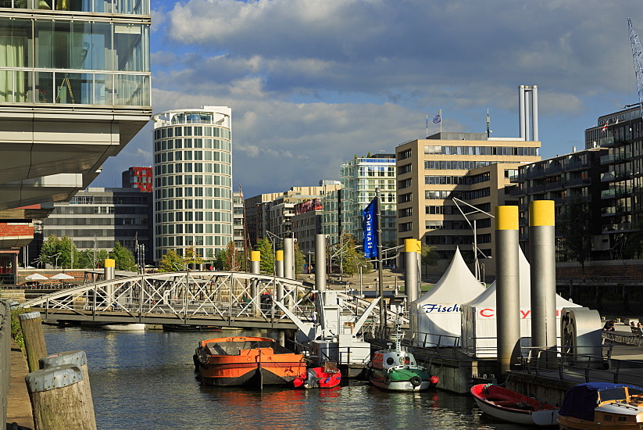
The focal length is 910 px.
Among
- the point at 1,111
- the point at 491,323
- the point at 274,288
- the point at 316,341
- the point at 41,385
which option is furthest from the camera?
the point at 274,288

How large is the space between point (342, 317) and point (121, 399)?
700 inches

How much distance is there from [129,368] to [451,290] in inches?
750

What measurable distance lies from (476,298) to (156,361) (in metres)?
22.2

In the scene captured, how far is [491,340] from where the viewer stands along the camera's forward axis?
134 feet

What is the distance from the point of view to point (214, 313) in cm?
6447

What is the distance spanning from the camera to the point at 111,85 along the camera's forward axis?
92.8 feet

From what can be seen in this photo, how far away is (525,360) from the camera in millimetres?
33485

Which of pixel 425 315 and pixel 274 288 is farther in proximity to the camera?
pixel 274 288

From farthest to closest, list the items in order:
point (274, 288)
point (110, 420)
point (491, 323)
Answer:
point (274, 288) > point (491, 323) > point (110, 420)

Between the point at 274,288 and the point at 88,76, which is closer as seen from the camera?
the point at 88,76

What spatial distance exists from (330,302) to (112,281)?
1773 centimetres

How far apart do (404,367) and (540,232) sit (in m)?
11.4

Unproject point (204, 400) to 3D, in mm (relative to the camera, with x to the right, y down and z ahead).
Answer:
(-5161, 8174, 40220)

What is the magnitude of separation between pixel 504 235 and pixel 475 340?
6.99m

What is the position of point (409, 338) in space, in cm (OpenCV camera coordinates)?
(494, 693, 5105)

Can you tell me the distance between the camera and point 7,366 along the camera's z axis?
15958 mm

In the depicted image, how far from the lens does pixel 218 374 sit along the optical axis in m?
44.9

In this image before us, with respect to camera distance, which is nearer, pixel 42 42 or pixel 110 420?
pixel 42 42

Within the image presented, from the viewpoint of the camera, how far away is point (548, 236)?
32910 mm

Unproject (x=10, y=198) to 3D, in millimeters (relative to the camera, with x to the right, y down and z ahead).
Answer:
(-14299, -734, 42167)

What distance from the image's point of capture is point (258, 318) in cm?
6613

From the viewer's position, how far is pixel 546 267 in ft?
107
